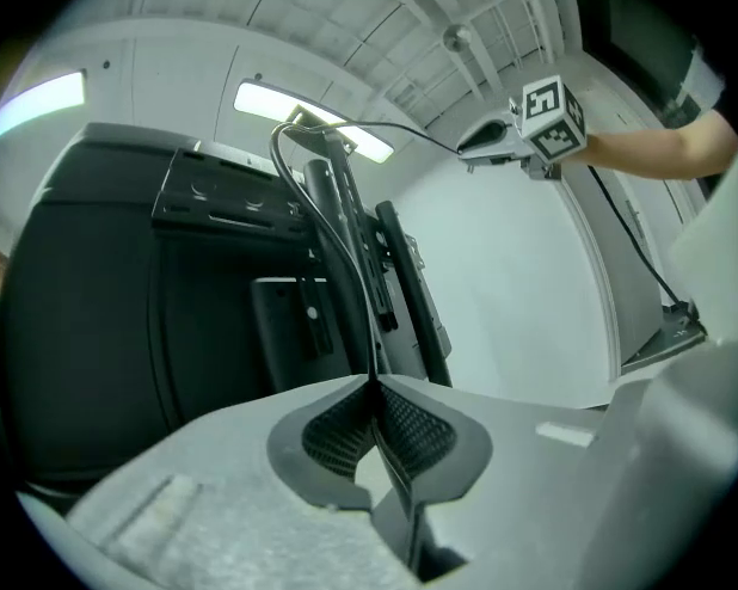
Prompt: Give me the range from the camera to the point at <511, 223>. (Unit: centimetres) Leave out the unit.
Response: 103.7

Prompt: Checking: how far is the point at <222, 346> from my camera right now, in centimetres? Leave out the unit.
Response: 18.0

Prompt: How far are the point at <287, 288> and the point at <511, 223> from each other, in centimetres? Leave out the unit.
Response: 146.5

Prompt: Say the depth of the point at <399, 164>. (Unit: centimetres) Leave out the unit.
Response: 166.3

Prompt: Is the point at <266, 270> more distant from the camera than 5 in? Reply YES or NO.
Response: YES

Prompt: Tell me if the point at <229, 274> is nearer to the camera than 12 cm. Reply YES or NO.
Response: NO

